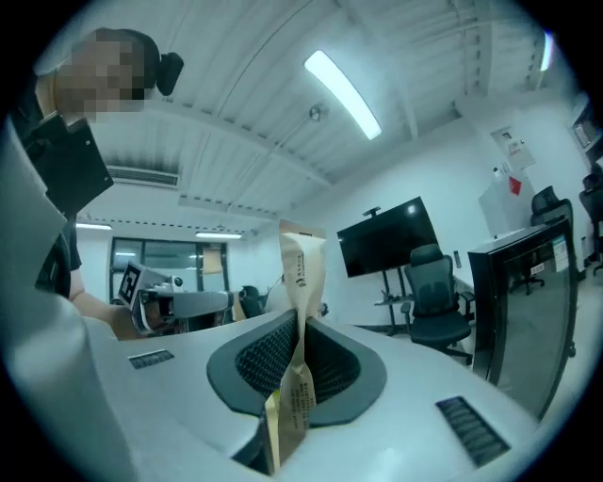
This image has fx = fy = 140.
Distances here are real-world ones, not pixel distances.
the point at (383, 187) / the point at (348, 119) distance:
1.7 metres
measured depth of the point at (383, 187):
2.8 metres
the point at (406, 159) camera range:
2.4 metres
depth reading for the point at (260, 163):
2.9 metres
